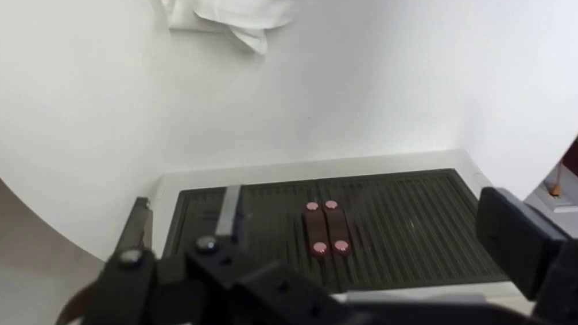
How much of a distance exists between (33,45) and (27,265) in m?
0.571

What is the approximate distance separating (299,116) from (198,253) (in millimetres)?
498

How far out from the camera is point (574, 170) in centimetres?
104.0

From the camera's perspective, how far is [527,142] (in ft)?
2.062

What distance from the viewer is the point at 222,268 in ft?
0.345

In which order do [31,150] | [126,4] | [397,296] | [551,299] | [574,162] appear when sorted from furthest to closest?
[574,162] → [31,150] → [126,4] → [397,296] → [551,299]

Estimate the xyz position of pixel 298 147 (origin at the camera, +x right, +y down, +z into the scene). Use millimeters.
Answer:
(14, -22, 626)

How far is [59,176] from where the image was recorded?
2.084 ft

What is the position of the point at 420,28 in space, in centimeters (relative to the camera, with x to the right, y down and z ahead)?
(16.8, -17.1, 53.9)

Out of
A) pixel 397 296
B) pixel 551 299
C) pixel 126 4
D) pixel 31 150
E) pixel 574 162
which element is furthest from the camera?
pixel 574 162

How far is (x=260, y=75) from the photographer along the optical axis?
56.5cm

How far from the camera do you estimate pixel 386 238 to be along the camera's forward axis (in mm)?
490

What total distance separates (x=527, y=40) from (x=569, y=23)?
53mm

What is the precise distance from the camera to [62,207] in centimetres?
66.4

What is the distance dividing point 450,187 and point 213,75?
34.6 centimetres

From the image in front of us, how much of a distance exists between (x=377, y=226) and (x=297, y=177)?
147mm

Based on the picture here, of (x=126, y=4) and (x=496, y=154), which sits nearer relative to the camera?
(x=126, y=4)

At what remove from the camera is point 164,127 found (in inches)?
23.60

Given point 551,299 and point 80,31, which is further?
point 80,31

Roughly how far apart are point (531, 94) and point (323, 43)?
30.1 cm

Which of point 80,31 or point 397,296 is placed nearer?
point 397,296

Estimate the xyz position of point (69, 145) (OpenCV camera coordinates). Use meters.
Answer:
(-0.319, -0.025, 0.608)

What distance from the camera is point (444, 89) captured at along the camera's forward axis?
0.583 m
